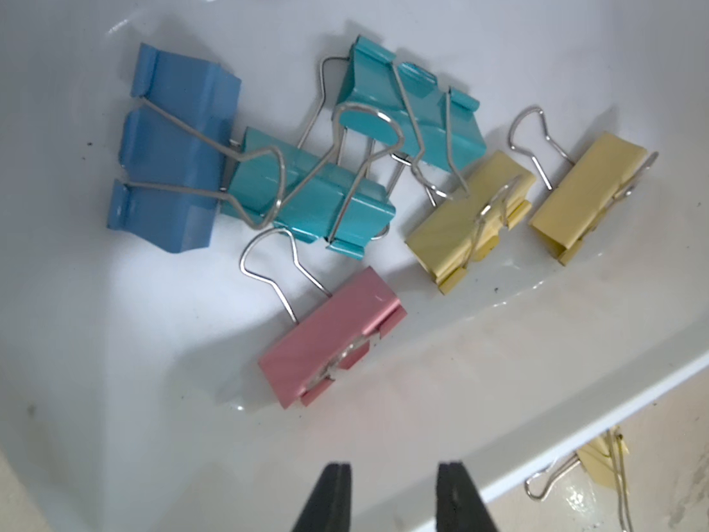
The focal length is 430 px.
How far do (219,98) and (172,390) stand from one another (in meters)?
0.086

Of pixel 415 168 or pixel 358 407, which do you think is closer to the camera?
pixel 415 168

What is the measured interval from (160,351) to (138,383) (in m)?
0.011

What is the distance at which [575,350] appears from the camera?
16.4 cm

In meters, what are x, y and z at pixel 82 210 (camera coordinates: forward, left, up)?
(0.124, 0.072, 0.015)

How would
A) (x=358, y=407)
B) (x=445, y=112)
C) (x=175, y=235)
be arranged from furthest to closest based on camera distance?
(x=358, y=407), (x=445, y=112), (x=175, y=235)

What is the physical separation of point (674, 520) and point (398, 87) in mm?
328

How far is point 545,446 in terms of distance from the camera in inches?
5.19

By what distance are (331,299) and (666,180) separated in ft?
0.539

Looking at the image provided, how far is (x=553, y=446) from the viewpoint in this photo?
0.430 feet

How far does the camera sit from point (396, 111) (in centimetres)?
13.8

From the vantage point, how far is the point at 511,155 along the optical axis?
0.538ft

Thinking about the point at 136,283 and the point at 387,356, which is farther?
the point at 387,356

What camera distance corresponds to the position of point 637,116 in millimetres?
176

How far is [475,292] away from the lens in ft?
0.582

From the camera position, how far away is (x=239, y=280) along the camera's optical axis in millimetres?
146

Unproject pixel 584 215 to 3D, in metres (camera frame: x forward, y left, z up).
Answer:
(0.167, -0.095, 0.020)

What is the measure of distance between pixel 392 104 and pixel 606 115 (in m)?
0.102

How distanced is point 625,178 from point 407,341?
11.0 centimetres

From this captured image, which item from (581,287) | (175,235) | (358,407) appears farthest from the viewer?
(581,287)

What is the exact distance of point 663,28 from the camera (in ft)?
0.522

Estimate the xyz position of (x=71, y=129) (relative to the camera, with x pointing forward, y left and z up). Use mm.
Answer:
(124, 76, 35)
